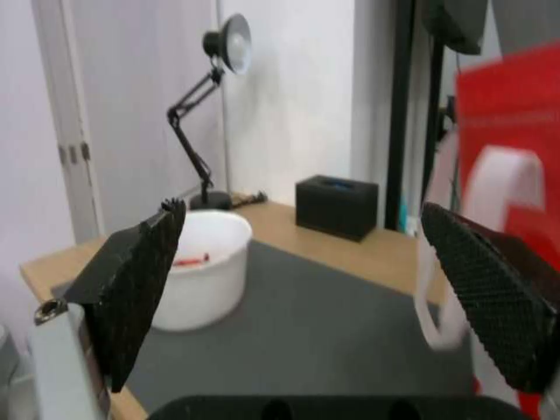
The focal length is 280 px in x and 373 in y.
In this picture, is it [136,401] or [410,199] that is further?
[410,199]

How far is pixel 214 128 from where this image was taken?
1.106 meters

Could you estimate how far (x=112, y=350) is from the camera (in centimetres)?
7.6

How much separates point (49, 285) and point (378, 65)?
979mm

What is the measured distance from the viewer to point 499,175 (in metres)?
0.146

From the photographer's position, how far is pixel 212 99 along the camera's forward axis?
1.084 meters

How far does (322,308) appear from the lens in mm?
507

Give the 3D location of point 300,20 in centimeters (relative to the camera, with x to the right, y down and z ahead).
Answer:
(5.9, -42.8, 83.9)

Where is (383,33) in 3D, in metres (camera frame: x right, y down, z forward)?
(0.325, -0.419, 0.878)

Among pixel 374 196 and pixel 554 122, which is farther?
pixel 374 196

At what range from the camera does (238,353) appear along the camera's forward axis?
1.409 feet

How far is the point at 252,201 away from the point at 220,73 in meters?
0.340

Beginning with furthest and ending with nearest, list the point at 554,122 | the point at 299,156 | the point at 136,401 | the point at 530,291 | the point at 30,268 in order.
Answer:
the point at 299,156, the point at 30,268, the point at 136,401, the point at 554,122, the point at 530,291

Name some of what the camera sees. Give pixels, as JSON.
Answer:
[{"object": "white loop handle", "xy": [444, 279]}]

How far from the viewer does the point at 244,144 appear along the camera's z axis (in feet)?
3.530

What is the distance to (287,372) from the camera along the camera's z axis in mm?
396

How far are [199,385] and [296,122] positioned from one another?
68.3cm

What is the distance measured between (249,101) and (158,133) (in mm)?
518
